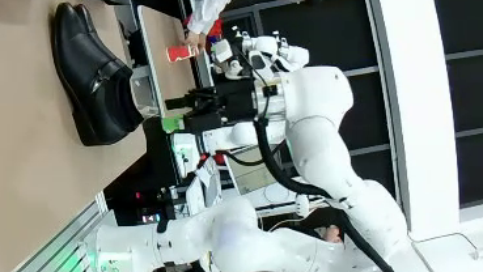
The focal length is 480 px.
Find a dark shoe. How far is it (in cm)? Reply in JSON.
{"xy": [93, 77], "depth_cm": 81.2}
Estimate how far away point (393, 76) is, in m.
3.813
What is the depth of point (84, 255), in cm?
107.3
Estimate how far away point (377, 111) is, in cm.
422.9
